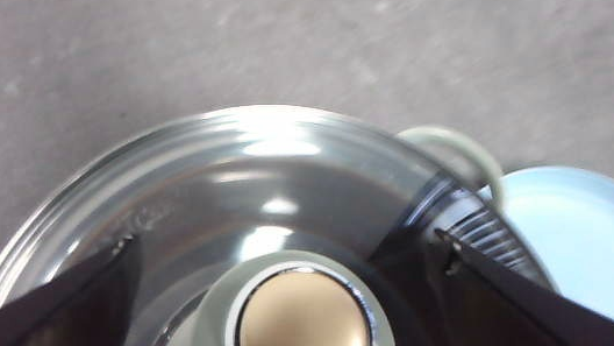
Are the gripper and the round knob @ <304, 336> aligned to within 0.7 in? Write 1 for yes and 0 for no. 0
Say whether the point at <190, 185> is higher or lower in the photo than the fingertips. higher
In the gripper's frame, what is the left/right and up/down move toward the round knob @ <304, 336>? 0.2 in right; 1.5 in down
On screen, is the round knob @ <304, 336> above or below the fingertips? below
